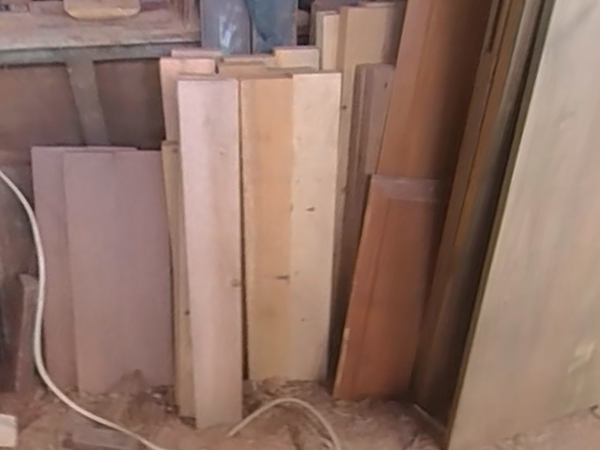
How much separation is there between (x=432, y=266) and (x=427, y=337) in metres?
0.19

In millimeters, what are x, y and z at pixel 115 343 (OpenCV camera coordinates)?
(-458, 293, 1381)

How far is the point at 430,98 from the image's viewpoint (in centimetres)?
118.7

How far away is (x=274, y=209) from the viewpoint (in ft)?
3.91

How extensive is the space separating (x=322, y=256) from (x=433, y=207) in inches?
10.61

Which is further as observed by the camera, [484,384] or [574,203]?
[484,384]

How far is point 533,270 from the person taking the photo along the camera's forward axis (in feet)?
3.71

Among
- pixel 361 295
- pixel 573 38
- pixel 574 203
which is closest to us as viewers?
pixel 573 38

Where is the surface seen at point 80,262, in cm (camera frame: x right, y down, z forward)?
(-53.1, 9.1, 134.8)

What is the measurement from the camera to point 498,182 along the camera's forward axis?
3.547 feet

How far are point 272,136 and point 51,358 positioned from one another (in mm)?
759

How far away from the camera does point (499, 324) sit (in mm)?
1188

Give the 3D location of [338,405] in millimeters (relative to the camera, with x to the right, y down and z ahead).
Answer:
(96, 448, 1385)

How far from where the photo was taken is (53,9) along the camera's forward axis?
1.15m

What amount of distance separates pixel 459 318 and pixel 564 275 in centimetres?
24.9

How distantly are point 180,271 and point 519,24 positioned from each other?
78.8 centimetres

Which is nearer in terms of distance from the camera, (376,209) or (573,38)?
(573,38)

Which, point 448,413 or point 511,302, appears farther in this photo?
point 448,413

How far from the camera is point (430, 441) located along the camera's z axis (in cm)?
134.3

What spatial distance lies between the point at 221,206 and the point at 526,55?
601mm

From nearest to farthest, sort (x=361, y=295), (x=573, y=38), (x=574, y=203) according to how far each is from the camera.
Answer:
(x=573, y=38), (x=574, y=203), (x=361, y=295)

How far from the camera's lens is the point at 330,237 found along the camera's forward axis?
124.3cm

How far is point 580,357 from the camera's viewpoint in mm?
1333
